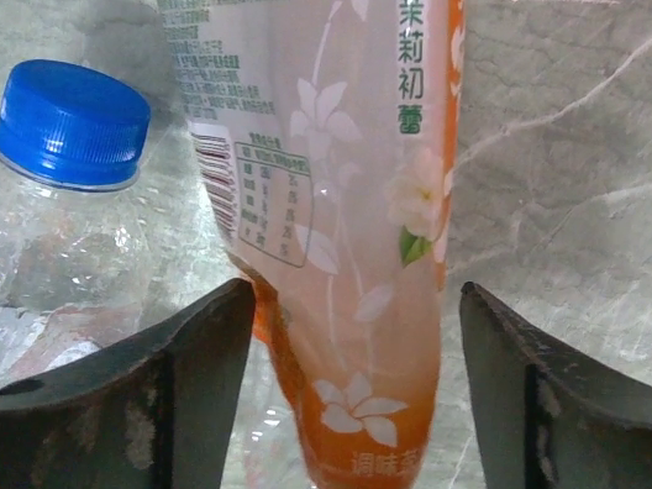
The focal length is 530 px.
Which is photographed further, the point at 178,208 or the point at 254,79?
the point at 178,208

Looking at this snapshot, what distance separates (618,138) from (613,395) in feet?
0.302

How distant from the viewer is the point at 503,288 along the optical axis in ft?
0.531

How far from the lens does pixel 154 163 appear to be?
159 millimetres

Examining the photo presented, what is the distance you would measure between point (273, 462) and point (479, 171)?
0.448 ft

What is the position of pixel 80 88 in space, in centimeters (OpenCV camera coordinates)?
(-5.5, -3.5, 12.4)

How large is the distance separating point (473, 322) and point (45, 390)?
0.090m

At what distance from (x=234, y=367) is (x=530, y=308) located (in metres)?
0.092

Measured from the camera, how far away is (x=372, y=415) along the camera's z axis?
10.5 cm

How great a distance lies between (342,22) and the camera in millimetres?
79

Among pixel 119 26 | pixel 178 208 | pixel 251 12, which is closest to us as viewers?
pixel 251 12

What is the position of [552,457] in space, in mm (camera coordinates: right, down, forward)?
(31, 29, 71)

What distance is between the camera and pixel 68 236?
0.143 meters

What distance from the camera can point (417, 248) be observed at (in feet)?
0.299

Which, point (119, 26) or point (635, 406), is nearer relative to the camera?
point (635, 406)

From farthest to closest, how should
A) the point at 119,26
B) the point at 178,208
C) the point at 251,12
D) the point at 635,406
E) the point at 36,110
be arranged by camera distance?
the point at 178,208
the point at 119,26
the point at 36,110
the point at 251,12
the point at 635,406

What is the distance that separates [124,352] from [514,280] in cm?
11.3

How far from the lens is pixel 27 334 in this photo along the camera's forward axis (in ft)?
0.467

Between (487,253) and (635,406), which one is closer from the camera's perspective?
(635,406)

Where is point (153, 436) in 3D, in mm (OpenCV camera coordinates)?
(-27, 30, 88)

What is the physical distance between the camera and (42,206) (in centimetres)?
13.3

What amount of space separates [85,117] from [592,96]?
12.3 cm

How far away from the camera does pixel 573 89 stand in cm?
13.3
